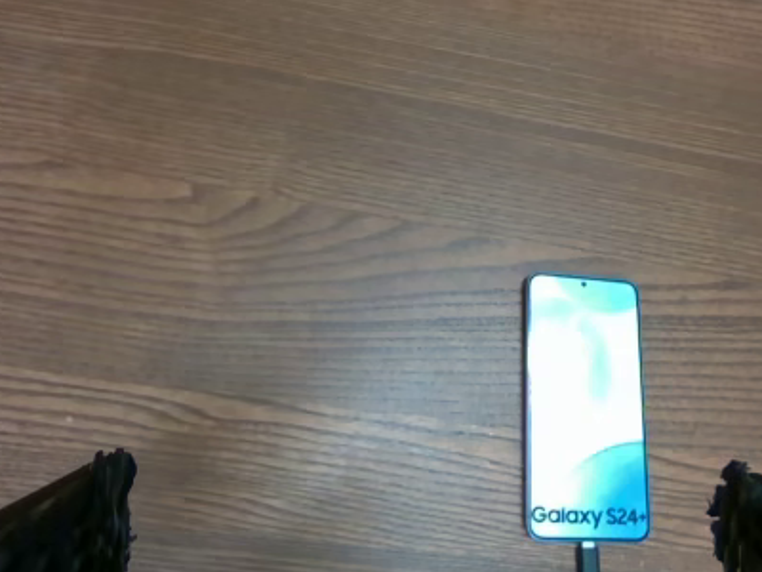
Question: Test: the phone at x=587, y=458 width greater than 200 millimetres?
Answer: No

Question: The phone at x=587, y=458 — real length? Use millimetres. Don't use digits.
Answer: One hundred fifty-six millimetres

